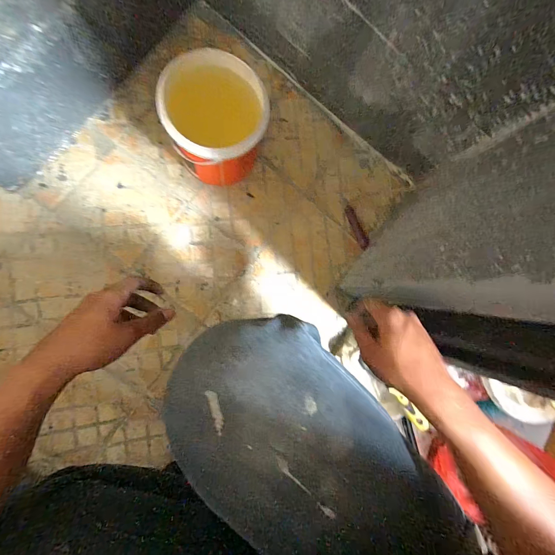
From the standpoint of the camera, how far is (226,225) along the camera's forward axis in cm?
68.2

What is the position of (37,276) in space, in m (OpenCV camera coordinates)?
(-0.516, -0.003, 0.614)

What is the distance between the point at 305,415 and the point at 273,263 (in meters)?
0.486

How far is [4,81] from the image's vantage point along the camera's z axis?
17.73 inches

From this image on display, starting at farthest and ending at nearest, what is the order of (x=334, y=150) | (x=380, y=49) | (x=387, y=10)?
(x=334, y=150), (x=380, y=49), (x=387, y=10)

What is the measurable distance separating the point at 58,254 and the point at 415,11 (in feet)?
2.647

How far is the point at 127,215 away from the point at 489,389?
0.828m

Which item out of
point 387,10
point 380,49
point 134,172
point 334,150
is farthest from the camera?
point 334,150

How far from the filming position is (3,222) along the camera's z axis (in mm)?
603

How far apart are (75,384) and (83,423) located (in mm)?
84

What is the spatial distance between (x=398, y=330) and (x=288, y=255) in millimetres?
410

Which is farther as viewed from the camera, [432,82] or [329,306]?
[329,306]

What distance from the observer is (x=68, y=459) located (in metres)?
0.581

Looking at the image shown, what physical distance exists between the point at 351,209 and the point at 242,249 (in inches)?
11.68

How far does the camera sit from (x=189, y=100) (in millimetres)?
534

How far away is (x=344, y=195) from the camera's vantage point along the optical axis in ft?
2.389

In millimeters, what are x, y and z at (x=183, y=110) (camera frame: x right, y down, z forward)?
(-177, -313, 537)

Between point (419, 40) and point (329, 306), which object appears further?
point (329, 306)

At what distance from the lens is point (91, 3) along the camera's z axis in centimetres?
48.6

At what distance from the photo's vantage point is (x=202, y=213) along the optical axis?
0.672 m

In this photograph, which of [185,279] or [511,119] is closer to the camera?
[511,119]

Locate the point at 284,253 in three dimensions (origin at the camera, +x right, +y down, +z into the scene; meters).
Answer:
(0.018, -0.060, 0.702)

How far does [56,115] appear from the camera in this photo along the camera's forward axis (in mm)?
568
